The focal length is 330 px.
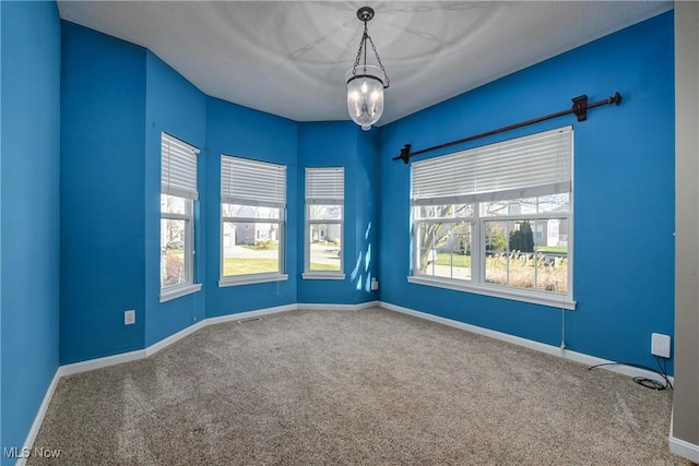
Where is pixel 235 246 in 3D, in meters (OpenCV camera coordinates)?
(-1.49, 0.17, 4.27)

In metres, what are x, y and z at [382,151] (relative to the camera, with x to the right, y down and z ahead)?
(0.50, -1.24, 4.93)

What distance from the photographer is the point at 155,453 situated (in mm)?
1688

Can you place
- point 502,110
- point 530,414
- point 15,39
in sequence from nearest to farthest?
point 15,39, point 530,414, point 502,110

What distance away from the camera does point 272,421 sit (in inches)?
77.7

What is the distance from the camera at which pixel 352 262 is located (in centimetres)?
473

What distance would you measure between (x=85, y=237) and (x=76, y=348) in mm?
906

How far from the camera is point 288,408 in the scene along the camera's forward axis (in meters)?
2.11

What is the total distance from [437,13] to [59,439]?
3652mm

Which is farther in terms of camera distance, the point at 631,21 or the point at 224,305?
the point at 224,305

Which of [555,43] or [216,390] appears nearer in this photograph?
[216,390]

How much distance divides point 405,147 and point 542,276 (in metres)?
2.33

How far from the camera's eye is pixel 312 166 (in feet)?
15.5

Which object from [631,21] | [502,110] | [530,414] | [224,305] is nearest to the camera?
[530,414]

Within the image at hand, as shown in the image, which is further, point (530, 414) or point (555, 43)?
point (555, 43)

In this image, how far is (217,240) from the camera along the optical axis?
406 centimetres

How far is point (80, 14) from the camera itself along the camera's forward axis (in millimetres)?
2527

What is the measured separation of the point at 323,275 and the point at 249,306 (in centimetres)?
109

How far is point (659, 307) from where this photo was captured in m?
2.47

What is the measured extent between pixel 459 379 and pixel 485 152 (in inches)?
94.6

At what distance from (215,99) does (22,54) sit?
237cm

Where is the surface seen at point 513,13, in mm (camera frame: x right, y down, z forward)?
(1241, -1657, 2467)

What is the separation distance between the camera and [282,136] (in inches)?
181
